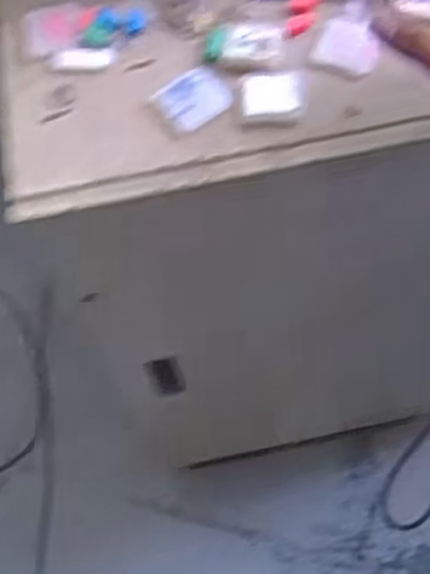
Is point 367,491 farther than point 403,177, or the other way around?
point 367,491

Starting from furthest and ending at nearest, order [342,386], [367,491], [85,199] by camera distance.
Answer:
[367,491]
[342,386]
[85,199]

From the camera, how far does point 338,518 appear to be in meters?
1.500

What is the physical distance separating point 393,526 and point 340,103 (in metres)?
0.900

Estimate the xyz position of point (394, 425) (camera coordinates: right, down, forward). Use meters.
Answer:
(0.332, 0.257, 1.512)

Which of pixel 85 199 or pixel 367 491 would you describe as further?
pixel 367 491

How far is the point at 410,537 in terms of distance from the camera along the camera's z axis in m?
1.468

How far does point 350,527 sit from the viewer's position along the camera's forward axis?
1492 mm

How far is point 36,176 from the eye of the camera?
74.7 centimetres

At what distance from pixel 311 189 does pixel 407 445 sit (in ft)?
2.803

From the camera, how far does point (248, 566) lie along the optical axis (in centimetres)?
148.0

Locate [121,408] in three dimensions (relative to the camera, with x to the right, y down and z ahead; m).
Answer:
(-0.139, 0.182, 1.233)

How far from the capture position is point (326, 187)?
0.789 m

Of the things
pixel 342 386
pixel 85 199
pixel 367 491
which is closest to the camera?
pixel 85 199

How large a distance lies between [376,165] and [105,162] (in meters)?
0.249

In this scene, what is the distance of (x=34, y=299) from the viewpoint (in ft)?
6.185

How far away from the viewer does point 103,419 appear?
1.289 m

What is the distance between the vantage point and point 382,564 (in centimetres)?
145.9

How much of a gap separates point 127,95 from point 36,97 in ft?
0.281

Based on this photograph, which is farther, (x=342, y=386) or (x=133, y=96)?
(x=342, y=386)

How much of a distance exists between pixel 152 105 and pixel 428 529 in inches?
40.14

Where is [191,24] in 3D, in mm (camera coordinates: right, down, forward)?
(-22, -259, 825)

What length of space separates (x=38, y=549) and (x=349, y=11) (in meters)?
1.111
